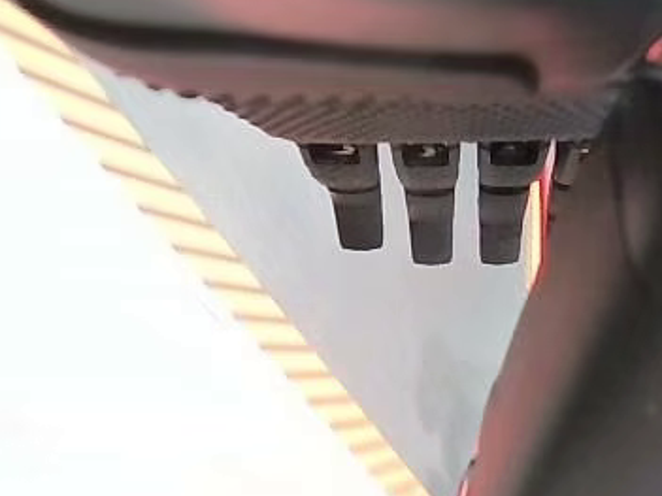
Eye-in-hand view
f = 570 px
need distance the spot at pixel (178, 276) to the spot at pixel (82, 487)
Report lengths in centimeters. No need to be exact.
24 cm.

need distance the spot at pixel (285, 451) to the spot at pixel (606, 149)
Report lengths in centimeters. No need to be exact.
76 cm.

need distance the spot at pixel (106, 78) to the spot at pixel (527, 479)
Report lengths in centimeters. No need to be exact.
72 cm.

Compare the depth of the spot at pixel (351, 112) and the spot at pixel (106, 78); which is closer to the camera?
The spot at pixel (351, 112).

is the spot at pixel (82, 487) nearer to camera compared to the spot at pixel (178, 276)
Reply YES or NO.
YES.

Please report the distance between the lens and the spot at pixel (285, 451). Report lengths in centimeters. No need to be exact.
76 cm.

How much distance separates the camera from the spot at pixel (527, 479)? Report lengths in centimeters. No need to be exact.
7 cm.

